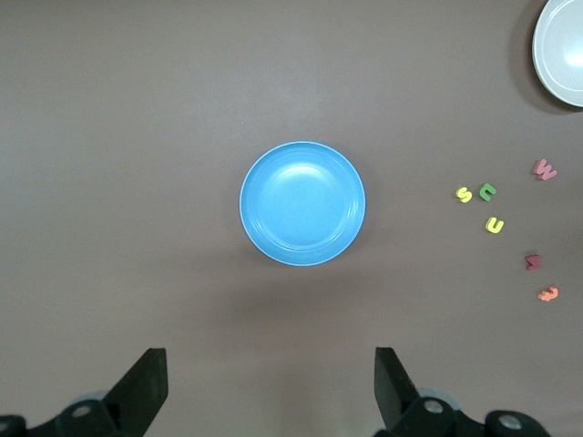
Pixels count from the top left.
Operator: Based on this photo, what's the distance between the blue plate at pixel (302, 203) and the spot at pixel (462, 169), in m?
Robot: around 0.269 m
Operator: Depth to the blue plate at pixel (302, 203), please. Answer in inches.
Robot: around 22.5 in
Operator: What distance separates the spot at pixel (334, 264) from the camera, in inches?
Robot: around 23.5 in
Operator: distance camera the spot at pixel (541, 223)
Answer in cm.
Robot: around 59.7 cm
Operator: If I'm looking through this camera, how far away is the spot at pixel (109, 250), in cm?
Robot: around 58.2 cm
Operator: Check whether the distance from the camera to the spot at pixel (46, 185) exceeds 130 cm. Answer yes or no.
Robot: no
